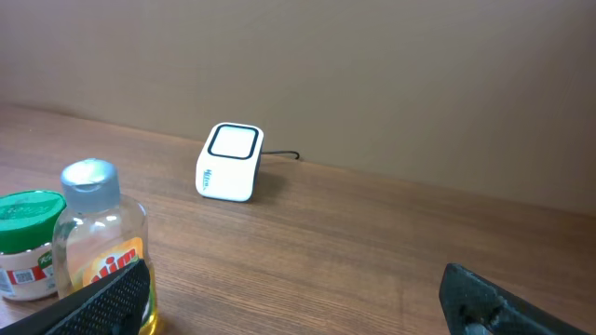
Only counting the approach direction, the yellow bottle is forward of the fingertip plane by 8.6 centimeters.
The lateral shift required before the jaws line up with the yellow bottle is 12.8 centimeters to the left.
